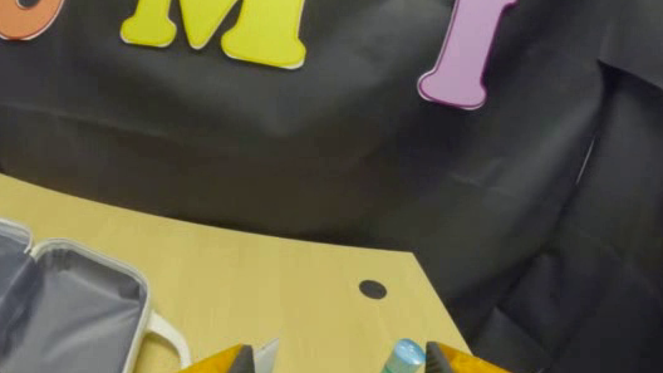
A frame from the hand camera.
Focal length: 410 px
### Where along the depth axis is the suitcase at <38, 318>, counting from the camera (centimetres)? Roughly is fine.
~42 centimetres

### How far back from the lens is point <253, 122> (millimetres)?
~689 millimetres

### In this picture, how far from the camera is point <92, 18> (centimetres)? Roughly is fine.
~59 centimetres

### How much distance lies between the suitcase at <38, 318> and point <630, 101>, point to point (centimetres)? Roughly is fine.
~130 centimetres

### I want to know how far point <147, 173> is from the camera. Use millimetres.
~731 millimetres

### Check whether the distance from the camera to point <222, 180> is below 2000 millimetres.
Yes

